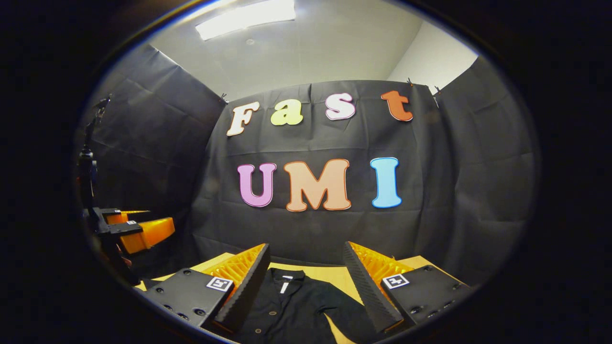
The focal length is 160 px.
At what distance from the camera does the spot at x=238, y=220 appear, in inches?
36.8 inches
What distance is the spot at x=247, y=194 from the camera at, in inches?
36.8 inches
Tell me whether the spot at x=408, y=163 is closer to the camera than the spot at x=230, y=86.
yep
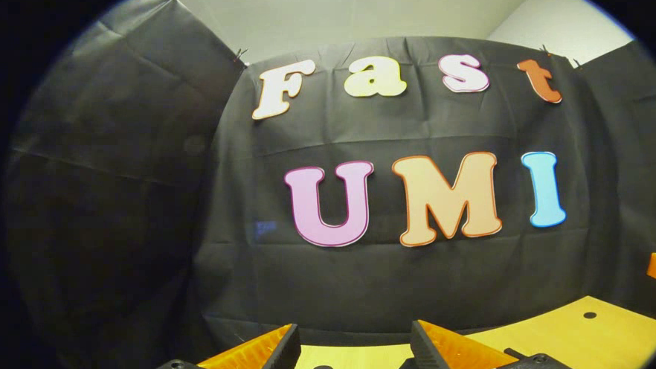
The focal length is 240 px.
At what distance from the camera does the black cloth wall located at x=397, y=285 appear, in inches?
24.3 inches
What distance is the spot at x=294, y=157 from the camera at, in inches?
32.4 inches
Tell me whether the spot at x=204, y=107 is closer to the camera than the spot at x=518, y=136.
nope
